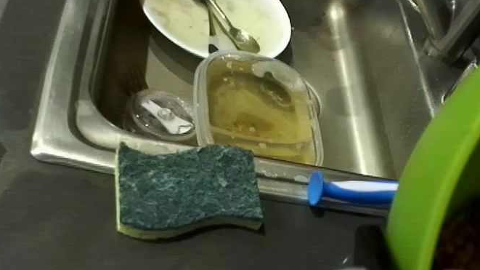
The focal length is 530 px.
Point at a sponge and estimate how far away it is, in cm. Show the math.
Position in the image: (186, 191)
Edges: (116, 191), (258, 191)
Size in pixels = 258 − 116 = 142 px
Real size ≈ 10.6 cm
Depth = focal length × real size / size in pixels = 530 × 10.6 / 142 = 39.6 cm
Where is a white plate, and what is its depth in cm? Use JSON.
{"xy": [254, 9], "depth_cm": 78.2}
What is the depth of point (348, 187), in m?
0.451
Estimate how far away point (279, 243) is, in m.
0.428
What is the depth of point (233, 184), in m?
0.419
